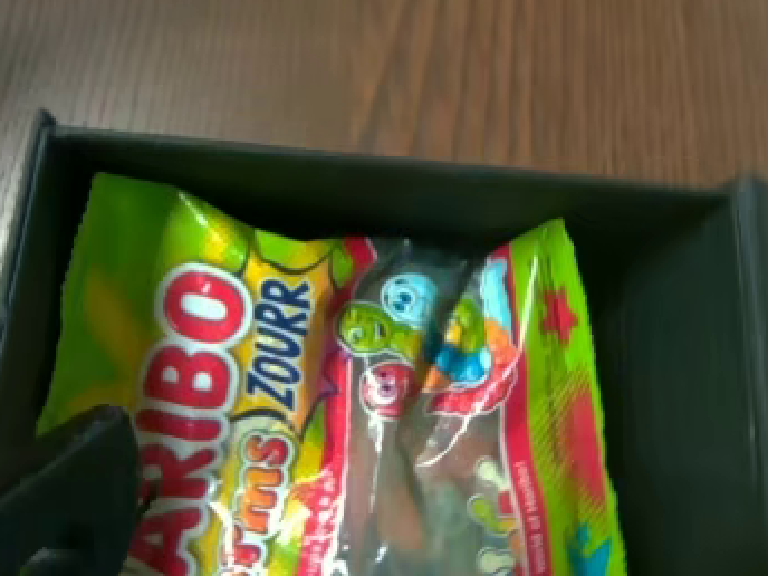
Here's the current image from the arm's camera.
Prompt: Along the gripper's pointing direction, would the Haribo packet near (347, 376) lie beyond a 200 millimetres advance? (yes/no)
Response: No.

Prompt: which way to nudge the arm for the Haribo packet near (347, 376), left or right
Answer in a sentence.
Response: To center on the Haribo packet near (347, 376), the arm must translate left.

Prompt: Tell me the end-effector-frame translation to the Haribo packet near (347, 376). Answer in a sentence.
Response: The TCP reaches the Haribo packet near (347, 376) after a tool-frame translation of 39 millimetres left, 66 millimetres down and 101 millimetres forward.

